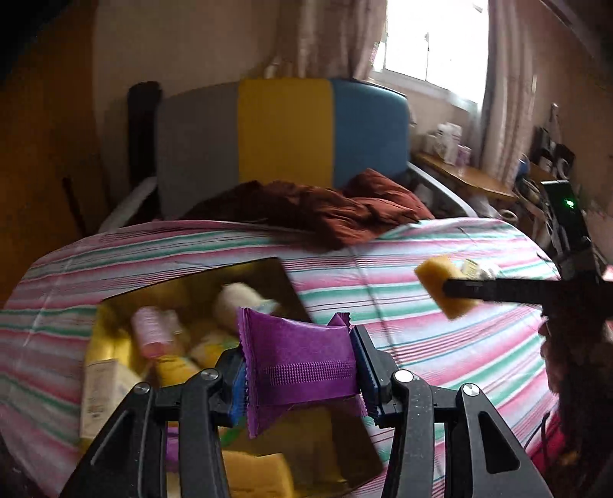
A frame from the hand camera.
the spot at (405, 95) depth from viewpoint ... 0.850 m.
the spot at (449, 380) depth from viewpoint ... 0.230 m.
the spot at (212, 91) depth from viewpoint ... 0.699 m.
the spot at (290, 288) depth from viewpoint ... 0.278 m.
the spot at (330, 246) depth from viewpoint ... 0.410 m.
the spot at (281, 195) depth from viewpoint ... 0.432 m.
